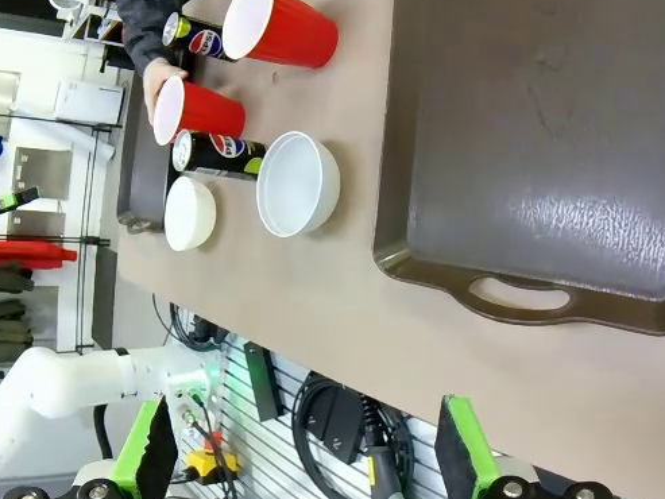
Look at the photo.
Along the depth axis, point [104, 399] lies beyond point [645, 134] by 57.7 cm.
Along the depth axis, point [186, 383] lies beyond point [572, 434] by 63.5 cm.
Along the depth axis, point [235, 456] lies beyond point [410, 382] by 48.6 cm.
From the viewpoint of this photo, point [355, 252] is 50.5 cm away.
